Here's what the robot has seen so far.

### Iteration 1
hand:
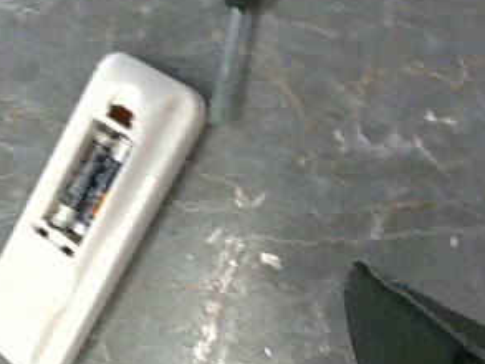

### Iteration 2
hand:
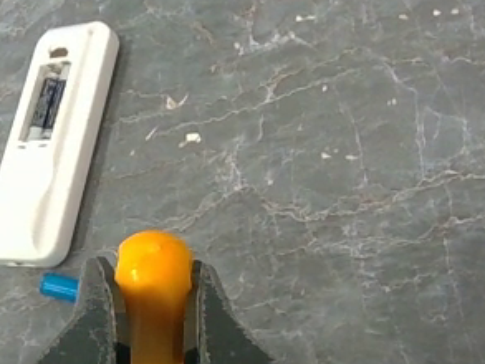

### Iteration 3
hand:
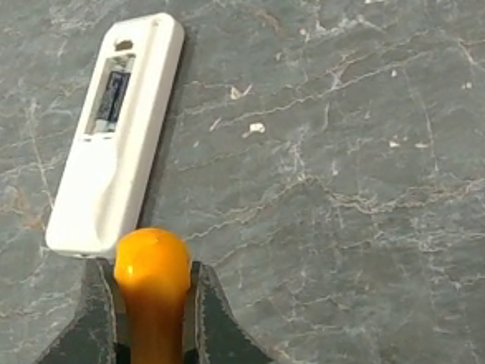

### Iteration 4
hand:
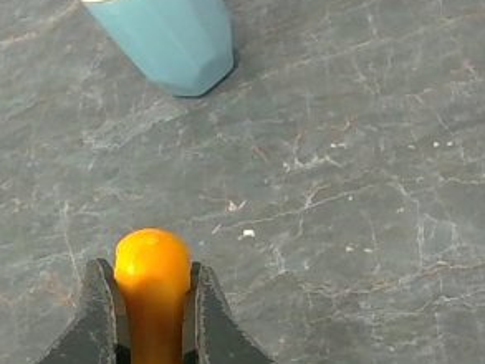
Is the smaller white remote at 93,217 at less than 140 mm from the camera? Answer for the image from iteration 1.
no
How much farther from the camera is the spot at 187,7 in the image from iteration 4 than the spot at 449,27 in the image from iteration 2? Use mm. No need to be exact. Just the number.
141
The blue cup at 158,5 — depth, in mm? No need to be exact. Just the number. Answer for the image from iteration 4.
407
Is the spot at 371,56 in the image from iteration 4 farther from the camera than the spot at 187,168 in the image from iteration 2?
yes
